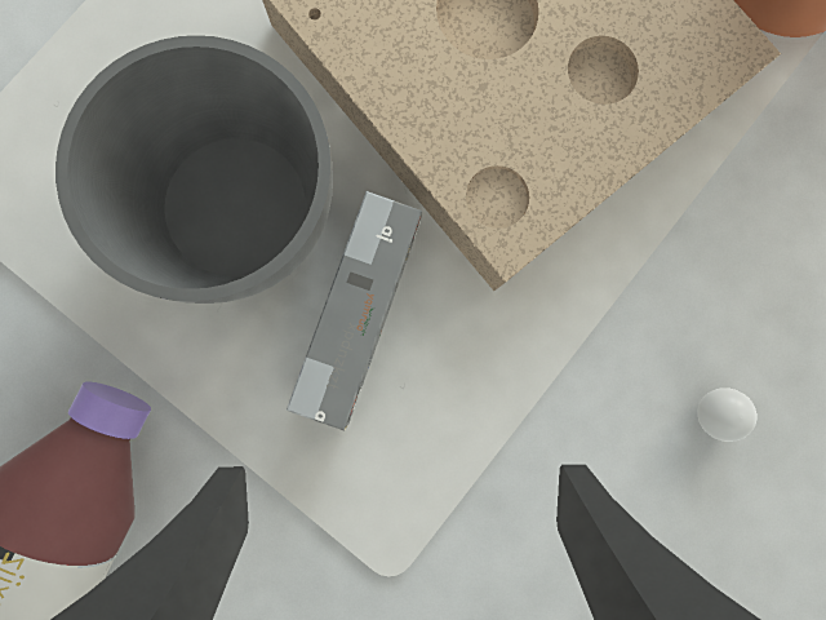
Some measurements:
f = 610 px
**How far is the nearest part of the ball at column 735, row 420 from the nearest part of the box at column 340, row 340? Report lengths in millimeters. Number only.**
157

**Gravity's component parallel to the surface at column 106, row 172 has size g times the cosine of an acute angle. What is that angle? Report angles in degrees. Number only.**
10

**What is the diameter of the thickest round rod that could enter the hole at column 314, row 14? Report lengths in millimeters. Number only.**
6

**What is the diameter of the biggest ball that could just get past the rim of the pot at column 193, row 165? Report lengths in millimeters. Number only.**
98

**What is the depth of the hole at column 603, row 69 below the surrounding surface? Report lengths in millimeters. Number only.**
9

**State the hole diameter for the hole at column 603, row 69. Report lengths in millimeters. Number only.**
33

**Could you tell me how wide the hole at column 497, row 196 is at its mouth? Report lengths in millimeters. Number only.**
29

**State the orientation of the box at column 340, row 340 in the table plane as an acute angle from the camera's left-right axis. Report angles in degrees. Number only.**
71

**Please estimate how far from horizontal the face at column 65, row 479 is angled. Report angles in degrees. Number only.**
31

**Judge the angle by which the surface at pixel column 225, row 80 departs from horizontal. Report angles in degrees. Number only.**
81

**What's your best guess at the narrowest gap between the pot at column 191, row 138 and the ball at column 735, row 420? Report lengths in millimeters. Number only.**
196

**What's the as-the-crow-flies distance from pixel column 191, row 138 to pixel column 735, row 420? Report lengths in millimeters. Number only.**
290

